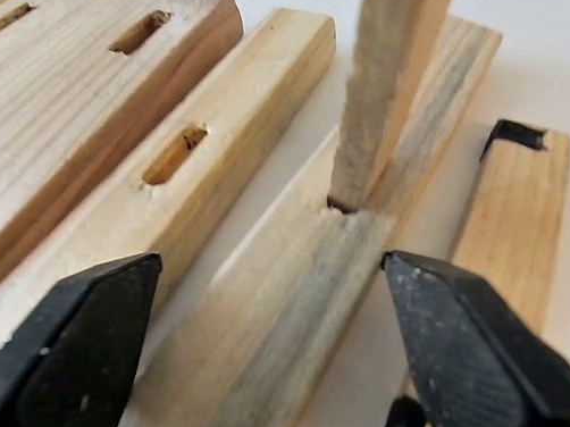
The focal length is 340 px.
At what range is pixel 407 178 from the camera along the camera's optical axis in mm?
112

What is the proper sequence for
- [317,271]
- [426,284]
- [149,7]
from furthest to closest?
[149,7]
[317,271]
[426,284]

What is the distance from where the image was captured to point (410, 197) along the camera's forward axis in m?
0.108

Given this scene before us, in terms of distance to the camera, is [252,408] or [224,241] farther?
[224,241]

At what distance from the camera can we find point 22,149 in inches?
4.83

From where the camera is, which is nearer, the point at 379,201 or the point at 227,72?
the point at 379,201

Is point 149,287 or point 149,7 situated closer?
point 149,287

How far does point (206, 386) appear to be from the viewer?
8.1cm

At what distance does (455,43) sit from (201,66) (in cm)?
11.2

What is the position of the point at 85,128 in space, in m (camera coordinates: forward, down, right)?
(0.127, -0.030, -0.072)

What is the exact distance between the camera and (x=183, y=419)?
2.99 inches

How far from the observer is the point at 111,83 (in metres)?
0.142

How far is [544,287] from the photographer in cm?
9.4

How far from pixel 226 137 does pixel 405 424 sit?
0.341 ft

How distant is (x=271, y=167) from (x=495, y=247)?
87 millimetres

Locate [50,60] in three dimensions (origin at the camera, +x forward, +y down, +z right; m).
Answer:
(0.156, -0.067, -0.102)

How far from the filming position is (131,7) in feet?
0.583

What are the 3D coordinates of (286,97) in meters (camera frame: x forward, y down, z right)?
(0.153, -0.050, 0.001)

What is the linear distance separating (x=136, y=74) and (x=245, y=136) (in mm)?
55

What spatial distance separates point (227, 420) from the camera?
0.076m

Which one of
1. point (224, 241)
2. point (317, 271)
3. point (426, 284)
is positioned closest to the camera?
point (426, 284)

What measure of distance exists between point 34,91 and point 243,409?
5.77 inches

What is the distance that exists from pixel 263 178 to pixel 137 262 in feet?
0.234
